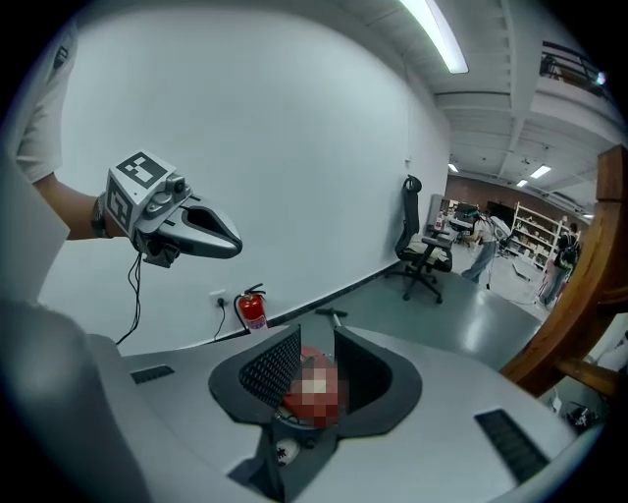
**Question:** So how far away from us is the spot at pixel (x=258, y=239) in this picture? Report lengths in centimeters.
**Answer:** 76.0 centimeters

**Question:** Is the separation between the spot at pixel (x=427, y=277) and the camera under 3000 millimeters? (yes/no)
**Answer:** yes

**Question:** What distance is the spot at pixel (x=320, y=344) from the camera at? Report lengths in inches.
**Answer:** 36.8 inches

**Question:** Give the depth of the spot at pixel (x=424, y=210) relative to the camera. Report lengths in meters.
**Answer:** 1.831 meters

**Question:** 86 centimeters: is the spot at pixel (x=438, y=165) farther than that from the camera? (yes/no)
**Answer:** yes

